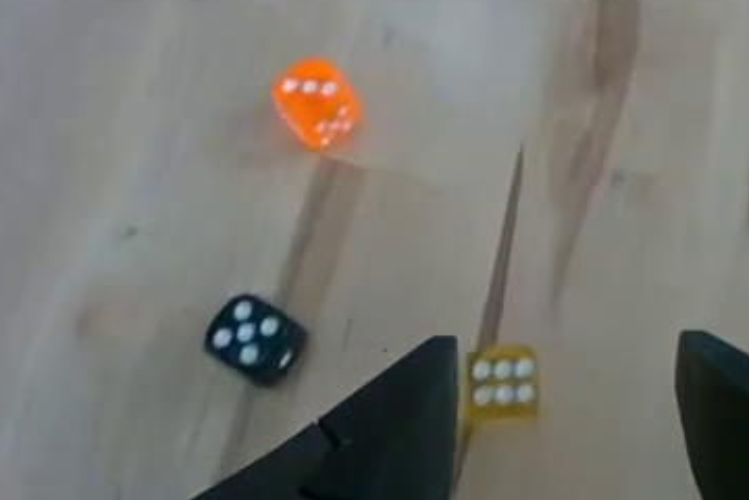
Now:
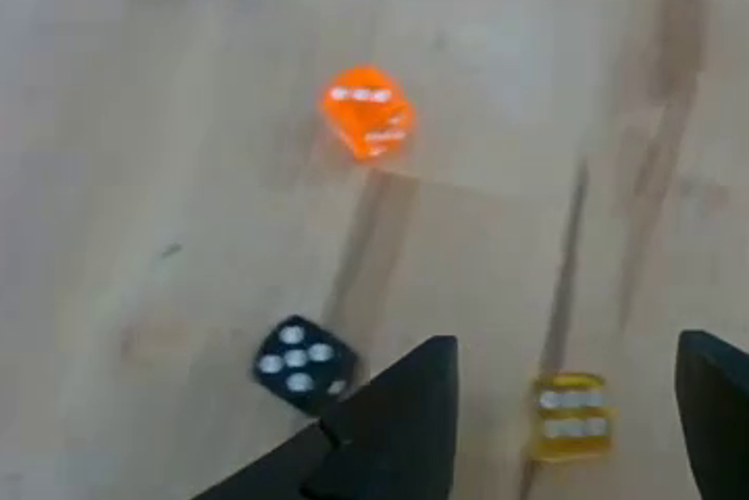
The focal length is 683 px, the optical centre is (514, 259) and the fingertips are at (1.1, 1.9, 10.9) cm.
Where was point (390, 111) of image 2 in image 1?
[338, 102]
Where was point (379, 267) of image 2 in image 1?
[327, 249]
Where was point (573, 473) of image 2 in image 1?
[503, 438]
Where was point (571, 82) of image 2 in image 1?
[510, 77]
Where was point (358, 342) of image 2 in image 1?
[306, 318]
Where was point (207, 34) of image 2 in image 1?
[162, 27]
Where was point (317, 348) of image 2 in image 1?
[266, 324]
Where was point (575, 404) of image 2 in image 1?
[505, 373]
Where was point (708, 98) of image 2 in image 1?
[639, 94]
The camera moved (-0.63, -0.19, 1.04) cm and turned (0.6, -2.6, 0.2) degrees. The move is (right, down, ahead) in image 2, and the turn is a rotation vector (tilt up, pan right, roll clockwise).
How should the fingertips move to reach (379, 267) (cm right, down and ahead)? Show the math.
Match in image 1: (327, 249)
Lens distortion: small
Corrected for the turn = (327, 249) rotated by (-0.6, 2.6, -0.2) degrees = (360, 257)
Disparity in x = 360 - 379 = -19 px
Pixels from centre = 360 - 514 = -154 px
Depth = (focal length · move right - pixels from centre · move ahead) / disparity = (683 · (-0.63) - (-154) · 1.04) / (-19) = (-430.29 - (-160.16)) / (-19) = -270.13 / (-19) = 14.2 cm
Right of the camera = (x - centre x) · depth / focal length = (379 - 514) · 14.2 / 683 = -2.8 cm
Down from the camera = (y - centre y) · depth / focal length = (267 - 259) · 14.2 / 683 = 0.2 cm
From the fingertips = (right, down, depth) - fingertips = (-2.8, 0.2, 14.2) - (1.1, 1.9, 10.9) = (-3.9, -1.7, 3.3) cm
Between the fingers? no
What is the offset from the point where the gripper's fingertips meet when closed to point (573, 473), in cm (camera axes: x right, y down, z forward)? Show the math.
Match in image 1: (503, 438)
Lens distortion: small
Corrected for the turn = (503, 438) rotated by (-0.6, 2.6, -0.2) degrees = (535, 446)
Disparity in x = 535 - 573 = -38 px
Pixels from centre = 535 - 514 = 21 px
Depth = (focal length · move right - pixels from centre · move ahead) / disparity = (683 · (-0.63) - 21 · 1.04) / (-38) = (-430.29 - 21.84) / (-38) = -452.13 / (-38) = 11.9 cm
Right of the camera = (x - centre x) · depth / focal length = (573 - 514) · 11.9 / 683 = 1.0 cm
Down from the camera = (y - centre y) · depth / focal length = (473 - 259) · 11.9 / 683 = 3.7 cm
From the fingertips = (right, down, depth) - fingertips = (1.0, 3.7, 11.9) - (1.1, 1.9, 10.9) = (-0.1, 1.8, 1.0) cm
Between the fingers? no
